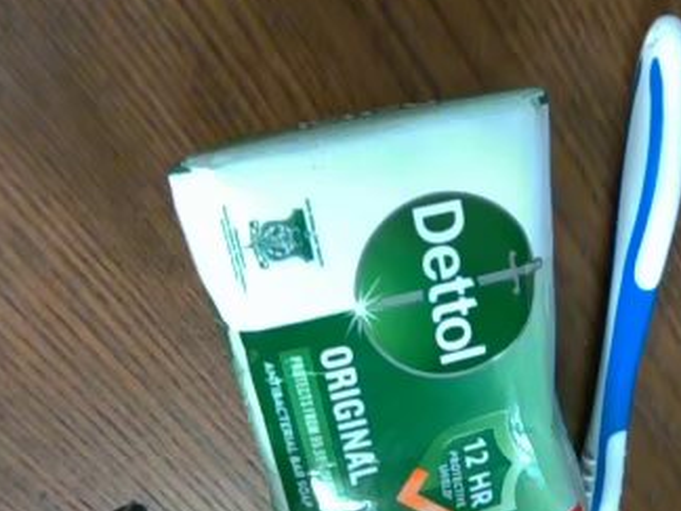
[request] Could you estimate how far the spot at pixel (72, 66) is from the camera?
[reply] 0.119 metres
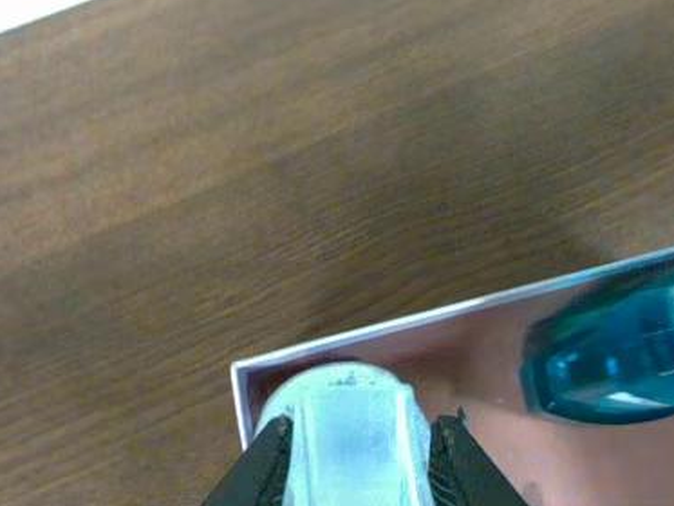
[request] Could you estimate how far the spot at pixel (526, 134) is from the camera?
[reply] 0.305 metres
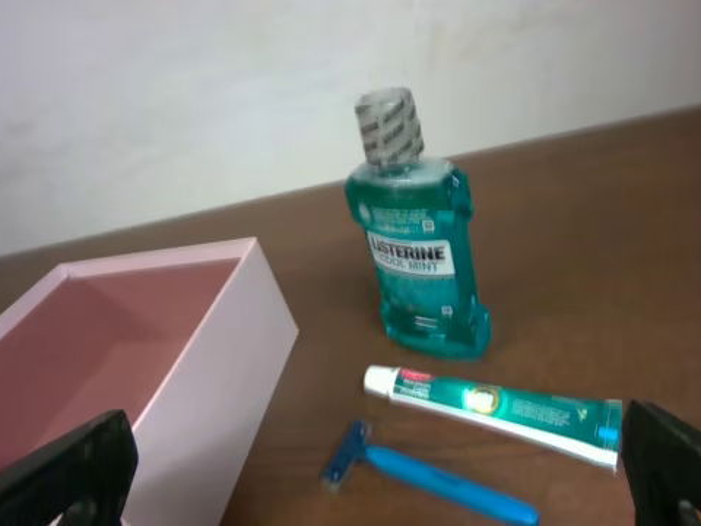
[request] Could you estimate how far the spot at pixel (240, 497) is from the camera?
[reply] 0.280 metres
